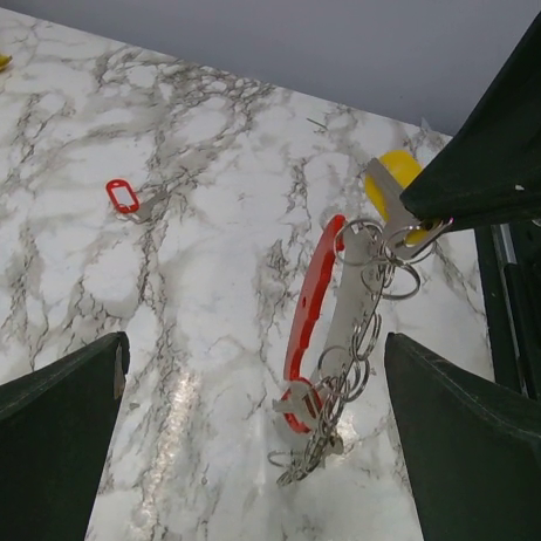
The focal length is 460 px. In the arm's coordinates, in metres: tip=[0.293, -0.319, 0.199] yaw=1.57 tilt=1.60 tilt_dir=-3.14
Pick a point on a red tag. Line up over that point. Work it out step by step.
Red tag: at (124, 199)
Going straight down, the gripper lands at: (217, 508)
Error right in the image ≈ -0.111 m
Error up in the image ≈ 0.265 m
Image right, in the arm's axes = (cos(yaw), sin(yaw)) = (cos(1.57), sin(1.57)) = (0.001, 1.000)
Image up, in the arm's axes = (-sin(yaw), cos(yaw)) = (-1.000, 0.001)
Move = error right · image right + error up · image up = -0.111 · (0.001, 1.000) + 0.265 · (-1.000, 0.001) = (-0.265, -0.111) m
New position = tip + move = (0.293, -0.319) + (-0.265, -0.111) = (0.028, -0.430) m
Distance to move = √((-0.265)² + (-0.111)²) = 0.287 m
Lined up already (within 0.02 m)? 0.287 ≥ 0.02, so no
